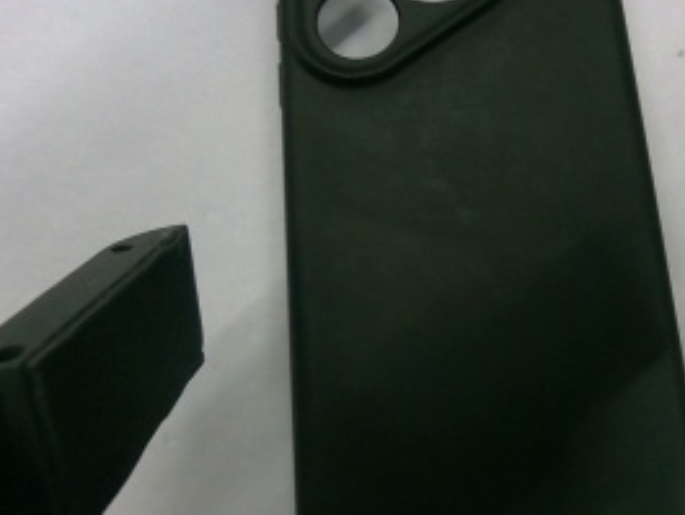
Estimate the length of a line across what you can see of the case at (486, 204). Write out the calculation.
True size ≈ 8.0 cm
Opposite edges: (284, 212), (654, 198)
Size in pixels = √((654 − 284)² + (212 − 198)²) = 370 px
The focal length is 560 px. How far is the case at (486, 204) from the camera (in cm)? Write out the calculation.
Depth = focal length × true size / size in pixels = 560 × 8.0 / 370 = 12.1 cm
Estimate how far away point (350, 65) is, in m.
0.125
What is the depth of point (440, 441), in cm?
11.0
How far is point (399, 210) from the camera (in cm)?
11.9
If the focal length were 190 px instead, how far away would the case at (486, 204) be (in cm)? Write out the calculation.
Depth = focal length × true size / size in pixels = 190 × 8.0 / 370 = 4.1 cm
